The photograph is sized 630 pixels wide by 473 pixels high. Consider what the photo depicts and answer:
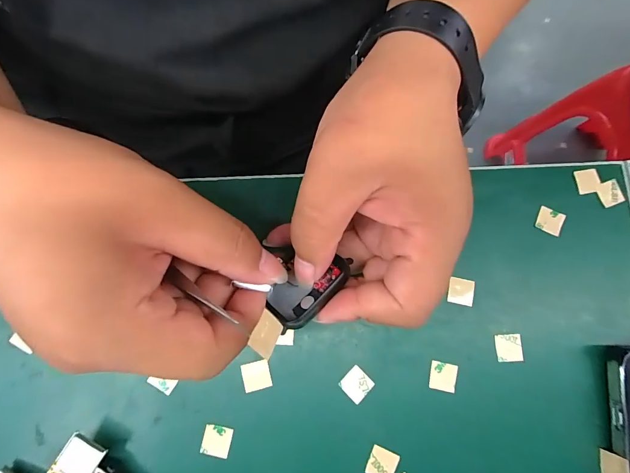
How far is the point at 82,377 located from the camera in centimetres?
19.7

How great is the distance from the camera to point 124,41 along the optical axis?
0.675 feet

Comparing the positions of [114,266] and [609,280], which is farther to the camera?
[609,280]

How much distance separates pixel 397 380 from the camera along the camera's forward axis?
0.642ft

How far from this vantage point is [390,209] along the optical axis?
14.4 centimetres

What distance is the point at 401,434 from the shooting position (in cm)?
19.0

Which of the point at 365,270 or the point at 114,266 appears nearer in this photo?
the point at 114,266

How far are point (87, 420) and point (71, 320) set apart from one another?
0.410 feet

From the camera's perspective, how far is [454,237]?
14.4 cm

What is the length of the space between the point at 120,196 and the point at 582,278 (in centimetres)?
25.0

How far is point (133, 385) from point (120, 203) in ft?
0.41

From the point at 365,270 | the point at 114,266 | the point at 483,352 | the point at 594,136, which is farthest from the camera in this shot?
the point at 594,136

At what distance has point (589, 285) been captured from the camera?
0.21 m

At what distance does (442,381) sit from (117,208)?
18.6 cm

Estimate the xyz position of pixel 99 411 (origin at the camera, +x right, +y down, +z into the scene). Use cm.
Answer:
(-12.0, 9.8, 19.2)

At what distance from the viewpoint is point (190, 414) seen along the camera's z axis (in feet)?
0.63

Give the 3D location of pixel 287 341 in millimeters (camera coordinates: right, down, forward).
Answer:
(-16, 61, 201)

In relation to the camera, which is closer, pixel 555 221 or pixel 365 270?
pixel 365 270

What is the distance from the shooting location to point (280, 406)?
19.3cm

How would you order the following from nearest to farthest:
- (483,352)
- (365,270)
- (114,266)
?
(114,266), (365,270), (483,352)

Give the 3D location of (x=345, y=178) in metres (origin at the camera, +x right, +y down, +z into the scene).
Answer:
(0.012, -0.023, 0.140)

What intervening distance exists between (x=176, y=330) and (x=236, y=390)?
0.09m

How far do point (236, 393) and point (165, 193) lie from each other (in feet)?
0.41
